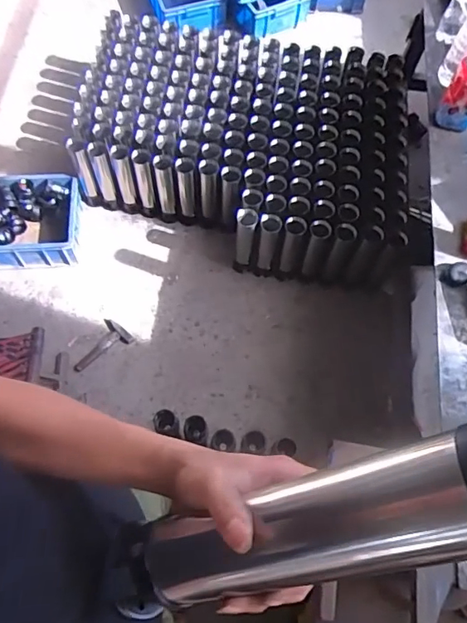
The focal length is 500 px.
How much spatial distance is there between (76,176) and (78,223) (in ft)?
0.563

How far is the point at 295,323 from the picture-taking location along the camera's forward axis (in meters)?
1.747

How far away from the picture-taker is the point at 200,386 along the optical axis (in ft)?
5.481

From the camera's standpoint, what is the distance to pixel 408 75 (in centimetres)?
193.0

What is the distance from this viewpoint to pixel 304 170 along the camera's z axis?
167.6cm

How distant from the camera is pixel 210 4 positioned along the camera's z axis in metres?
2.255

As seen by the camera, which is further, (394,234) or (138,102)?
(138,102)

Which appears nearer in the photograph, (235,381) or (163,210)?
(235,381)

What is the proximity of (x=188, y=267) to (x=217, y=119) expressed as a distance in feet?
1.720

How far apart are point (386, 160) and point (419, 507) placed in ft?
5.398

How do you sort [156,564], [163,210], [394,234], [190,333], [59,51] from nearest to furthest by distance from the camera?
[156,564] < [394,234] < [190,333] < [163,210] < [59,51]

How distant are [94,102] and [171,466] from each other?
171.5 centimetres

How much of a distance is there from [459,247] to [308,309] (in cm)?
66.2

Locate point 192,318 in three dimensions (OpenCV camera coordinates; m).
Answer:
(-0.145, 0.027, 1.757)

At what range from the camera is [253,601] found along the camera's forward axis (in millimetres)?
327

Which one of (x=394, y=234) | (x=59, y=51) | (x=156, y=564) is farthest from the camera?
(x=59, y=51)

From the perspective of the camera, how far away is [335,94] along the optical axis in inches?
72.34

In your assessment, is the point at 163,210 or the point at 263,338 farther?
the point at 163,210

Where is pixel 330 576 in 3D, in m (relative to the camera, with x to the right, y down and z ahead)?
(0.057, 0.155, 0.287)

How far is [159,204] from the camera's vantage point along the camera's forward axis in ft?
6.311

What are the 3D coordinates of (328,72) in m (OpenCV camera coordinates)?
(0.355, -0.899, 1.913)

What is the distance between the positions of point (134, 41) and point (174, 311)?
1.035 metres

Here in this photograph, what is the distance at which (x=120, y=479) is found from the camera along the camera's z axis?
418 mm
